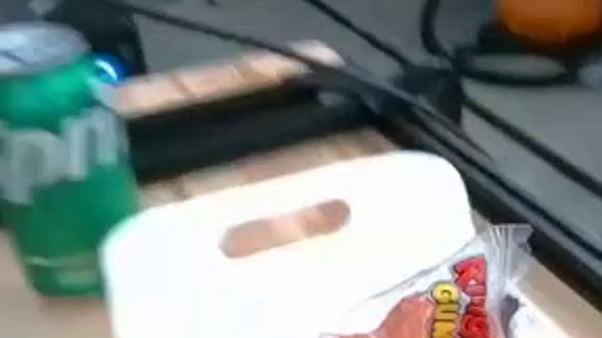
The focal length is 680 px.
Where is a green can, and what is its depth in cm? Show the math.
Location: (44, 124)
Endpoints: (11, 26), (102, 291)
Size in the image = sqrt((102 - 11)^2 + (291 - 26)^2) = 280 px
True size: about 12.6 cm
Depth = focal length * true size / size in the image = 680 * 12.6 / 280 = 30.6 cm
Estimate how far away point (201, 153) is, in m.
0.44
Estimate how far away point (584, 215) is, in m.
1.88
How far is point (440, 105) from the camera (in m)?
0.47
